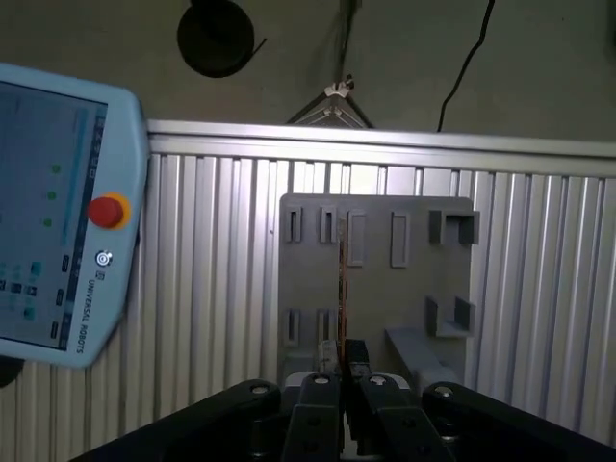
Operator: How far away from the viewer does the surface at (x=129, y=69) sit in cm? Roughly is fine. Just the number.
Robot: 123
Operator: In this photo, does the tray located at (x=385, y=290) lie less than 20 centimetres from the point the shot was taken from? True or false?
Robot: false
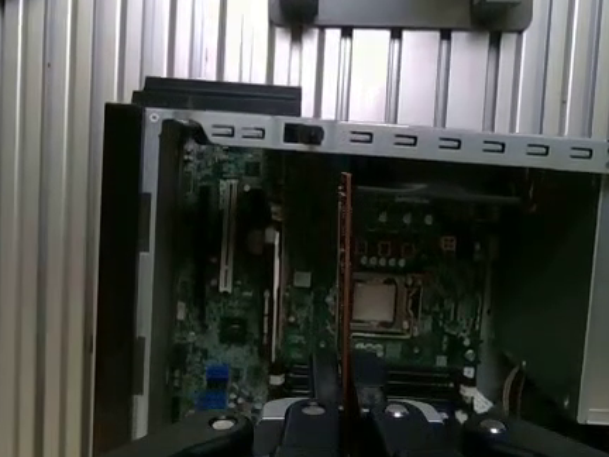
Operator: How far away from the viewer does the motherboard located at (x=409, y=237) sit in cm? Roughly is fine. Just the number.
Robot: 44
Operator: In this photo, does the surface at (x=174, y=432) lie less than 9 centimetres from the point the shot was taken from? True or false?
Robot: false
